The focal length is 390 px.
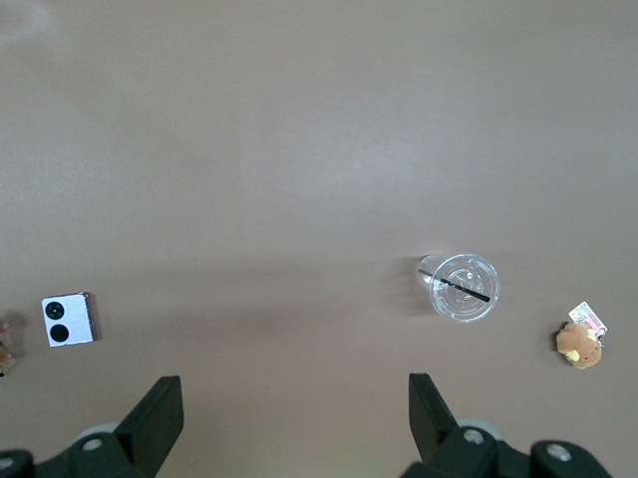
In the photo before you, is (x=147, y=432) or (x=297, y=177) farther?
(x=297, y=177)

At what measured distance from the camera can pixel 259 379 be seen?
0.687 meters

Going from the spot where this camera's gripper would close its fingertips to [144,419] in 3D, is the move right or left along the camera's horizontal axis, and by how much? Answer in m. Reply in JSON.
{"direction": "left", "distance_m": 0.044}

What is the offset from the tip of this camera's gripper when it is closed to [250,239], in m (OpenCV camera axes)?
(-0.110, -0.062, 0.499)

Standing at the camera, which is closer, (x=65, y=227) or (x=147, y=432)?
(x=147, y=432)

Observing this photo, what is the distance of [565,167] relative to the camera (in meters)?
0.658

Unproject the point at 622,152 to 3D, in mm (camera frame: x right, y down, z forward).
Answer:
(517, -151, 656)

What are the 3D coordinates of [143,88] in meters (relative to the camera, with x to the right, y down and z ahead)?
(-0.296, -0.254, 0.636)

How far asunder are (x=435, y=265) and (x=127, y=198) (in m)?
0.539

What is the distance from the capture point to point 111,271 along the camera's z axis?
665 mm

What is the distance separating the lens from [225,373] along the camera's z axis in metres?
0.685

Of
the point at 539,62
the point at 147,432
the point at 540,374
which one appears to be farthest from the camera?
the point at 540,374

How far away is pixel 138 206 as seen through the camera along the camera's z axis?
65.5 centimetres

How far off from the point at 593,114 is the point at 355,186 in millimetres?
424

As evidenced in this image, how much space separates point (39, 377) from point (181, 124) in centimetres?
51.6

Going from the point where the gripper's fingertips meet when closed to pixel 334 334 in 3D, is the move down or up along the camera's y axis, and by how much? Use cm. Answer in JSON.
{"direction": "down", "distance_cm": 10.5}

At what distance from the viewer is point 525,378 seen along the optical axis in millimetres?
693

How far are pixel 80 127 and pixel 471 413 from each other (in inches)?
33.35

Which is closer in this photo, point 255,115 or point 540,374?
point 255,115

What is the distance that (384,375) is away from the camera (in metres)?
0.689

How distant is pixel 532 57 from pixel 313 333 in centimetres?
59.8

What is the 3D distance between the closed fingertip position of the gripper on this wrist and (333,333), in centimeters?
52.7

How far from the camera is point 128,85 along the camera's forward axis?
63.6 centimetres

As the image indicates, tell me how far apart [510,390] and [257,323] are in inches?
18.67

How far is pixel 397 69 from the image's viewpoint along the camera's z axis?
0.638 meters

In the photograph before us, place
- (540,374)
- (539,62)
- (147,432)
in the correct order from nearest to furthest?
1. (147,432)
2. (539,62)
3. (540,374)

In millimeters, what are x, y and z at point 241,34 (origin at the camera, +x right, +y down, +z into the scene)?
(-131, -340, 630)
